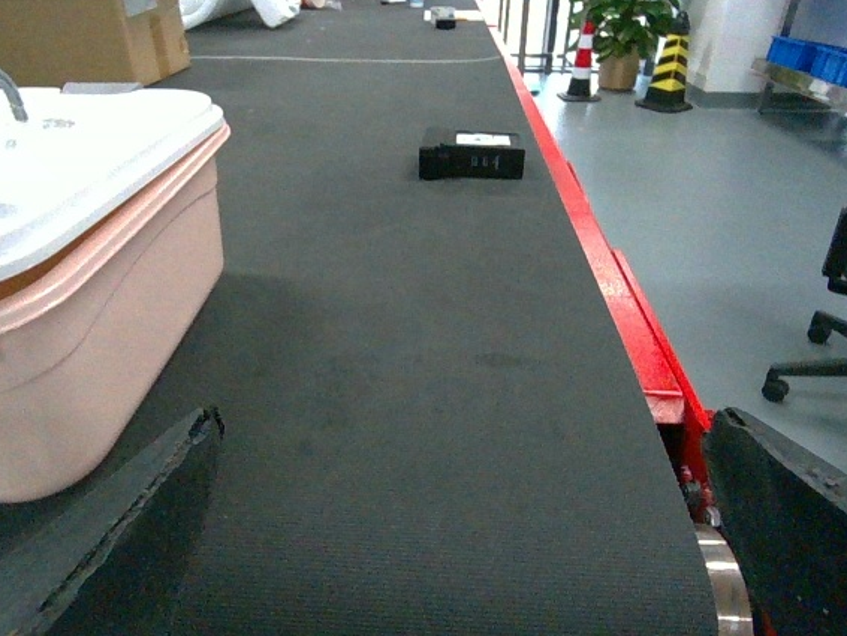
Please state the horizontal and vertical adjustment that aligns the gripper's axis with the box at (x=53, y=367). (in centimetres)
18.5 to the left, 10.9 down
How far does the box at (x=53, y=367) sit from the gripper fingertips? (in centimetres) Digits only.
26.5
